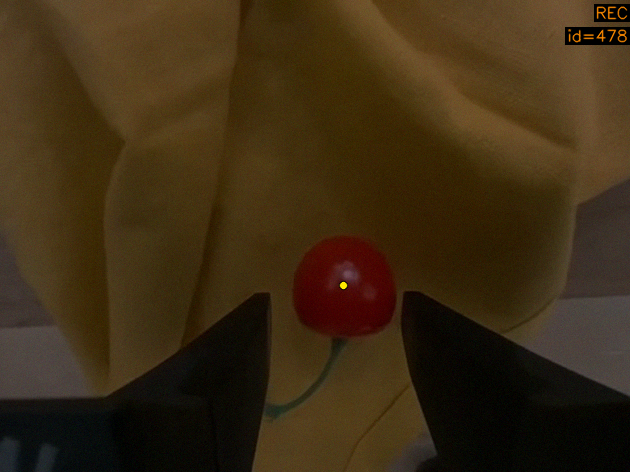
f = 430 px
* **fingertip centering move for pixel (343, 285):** 0.1 cm left, 1.1 cm up
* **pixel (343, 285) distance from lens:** 9.7 cm
